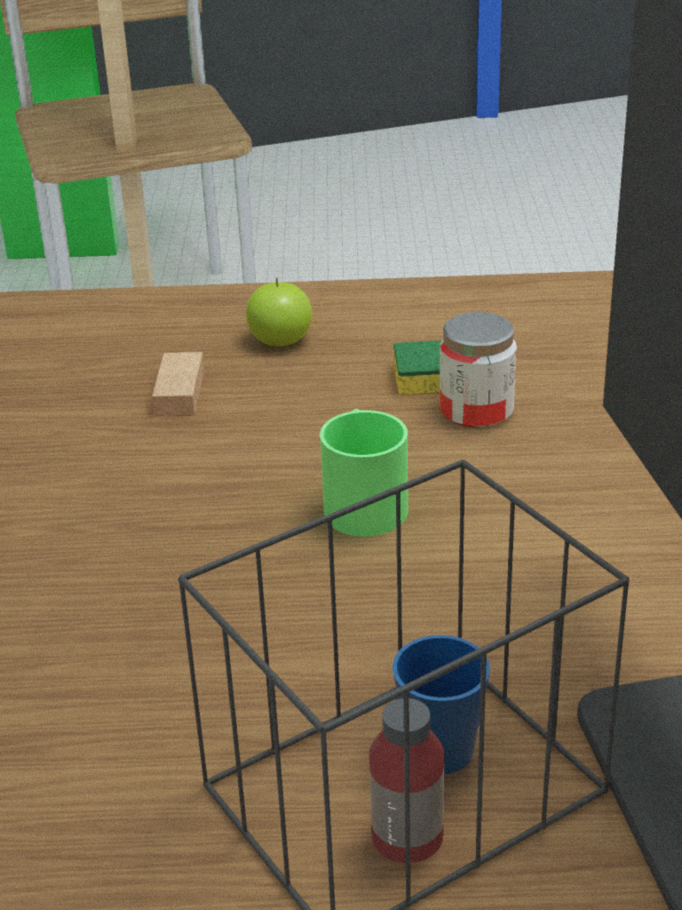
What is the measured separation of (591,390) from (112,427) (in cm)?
48.4

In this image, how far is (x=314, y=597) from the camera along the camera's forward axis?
1148 millimetres

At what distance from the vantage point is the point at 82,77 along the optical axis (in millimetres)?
3204

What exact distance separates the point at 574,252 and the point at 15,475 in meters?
2.294

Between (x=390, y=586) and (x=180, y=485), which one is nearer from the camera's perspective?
(x=390, y=586)

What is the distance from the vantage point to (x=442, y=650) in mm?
985

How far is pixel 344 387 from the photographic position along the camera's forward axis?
1.435 m

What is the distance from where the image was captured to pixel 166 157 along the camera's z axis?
2.745 meters

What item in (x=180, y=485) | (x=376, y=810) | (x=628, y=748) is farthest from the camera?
(x=180, y=485)

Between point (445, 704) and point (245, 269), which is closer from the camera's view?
point (445, 704)

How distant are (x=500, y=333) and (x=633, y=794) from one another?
1.688ft

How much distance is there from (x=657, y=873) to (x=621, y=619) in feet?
0.544

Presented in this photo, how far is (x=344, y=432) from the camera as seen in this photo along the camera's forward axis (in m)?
1.239

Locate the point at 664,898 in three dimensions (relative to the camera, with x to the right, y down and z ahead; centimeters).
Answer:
(20.4, 28.0, 87.9)

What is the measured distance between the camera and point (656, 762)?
0.968 m

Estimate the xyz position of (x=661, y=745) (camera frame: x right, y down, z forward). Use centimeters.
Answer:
(22.6, 20.4, 98.1)

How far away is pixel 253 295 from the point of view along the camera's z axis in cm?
149.3
